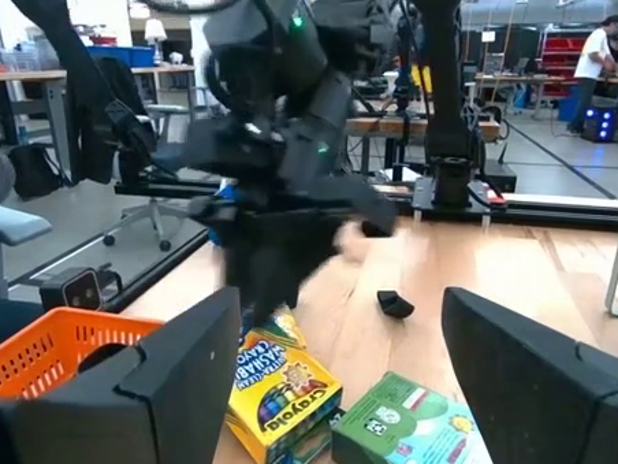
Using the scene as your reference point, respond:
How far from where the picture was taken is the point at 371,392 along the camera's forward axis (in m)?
0.307

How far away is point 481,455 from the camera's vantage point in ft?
0.845

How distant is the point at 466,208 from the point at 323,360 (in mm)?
441

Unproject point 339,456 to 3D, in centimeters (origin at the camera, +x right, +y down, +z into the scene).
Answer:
(2.0, 14.4, 28.3)

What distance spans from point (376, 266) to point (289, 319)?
20.1cm

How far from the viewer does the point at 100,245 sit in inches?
109.73

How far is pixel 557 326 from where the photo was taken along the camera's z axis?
438mm

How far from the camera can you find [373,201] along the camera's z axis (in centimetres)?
26.8

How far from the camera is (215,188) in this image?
868 millimetres

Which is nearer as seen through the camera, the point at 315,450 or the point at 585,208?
the point at 315,450

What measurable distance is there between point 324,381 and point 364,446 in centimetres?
5.9

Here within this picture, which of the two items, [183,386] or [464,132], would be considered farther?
[464,132]

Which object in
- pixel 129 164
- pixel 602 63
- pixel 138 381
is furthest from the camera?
pixel 602 63

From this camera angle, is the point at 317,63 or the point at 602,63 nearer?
the point at 317,63

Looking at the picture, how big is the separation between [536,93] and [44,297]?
5.299m

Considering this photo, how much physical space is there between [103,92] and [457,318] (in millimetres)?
873

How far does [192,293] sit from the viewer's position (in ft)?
1.654

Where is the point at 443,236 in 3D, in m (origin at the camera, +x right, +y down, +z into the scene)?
(0.202, 0.006, 0.667)

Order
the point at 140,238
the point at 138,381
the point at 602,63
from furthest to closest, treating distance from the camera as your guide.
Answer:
1. the point at 602,63
2. the point at 140,238
3. the point at 138,381

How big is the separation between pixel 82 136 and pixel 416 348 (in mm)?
2766

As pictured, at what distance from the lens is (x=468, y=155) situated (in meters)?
0.699

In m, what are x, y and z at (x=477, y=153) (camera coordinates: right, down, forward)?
(0.267, -0.123, 0.702)

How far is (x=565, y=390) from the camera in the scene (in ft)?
0.211
